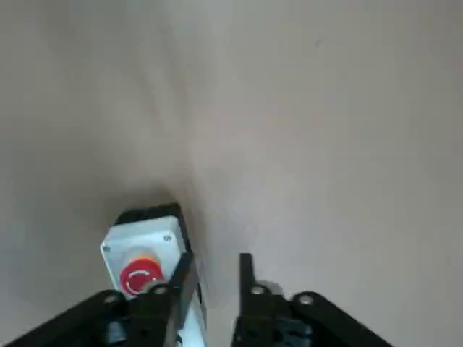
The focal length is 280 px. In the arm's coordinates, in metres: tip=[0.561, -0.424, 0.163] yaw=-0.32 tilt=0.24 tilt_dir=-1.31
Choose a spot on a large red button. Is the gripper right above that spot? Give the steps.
Large red button: pixel (139, 277)
Where the gripper would land: (207, 174)
Gap right in the image ≈ -0.065 m
Gap up in the image ≈ -0.064 m
Image right, in the arm's axes = (cos(yaw), sin(yaw)) = (cos(-0.32), sin(-0.32)) = (0.949, -0.315)
Image up, in the arm's axes = (-sin(yaw), cos(yaw)) = (0.315, 0.949)
Move = gap right × image right + gap up × image up = -0.065 × (0.949, -0.315) + (-0.064) × (0.315, 0.949) = (-0.082, -0.040) m
New position = tip + move = (0.561, -0.424) + (-0.082, -0.040) = (0.479, -0.464) m
Length of the move = √((-0.082)² + (-0.040)²) = 0.091 m
Lined up (within 0.02 m)? 0.091 ≥ 0.02, so no
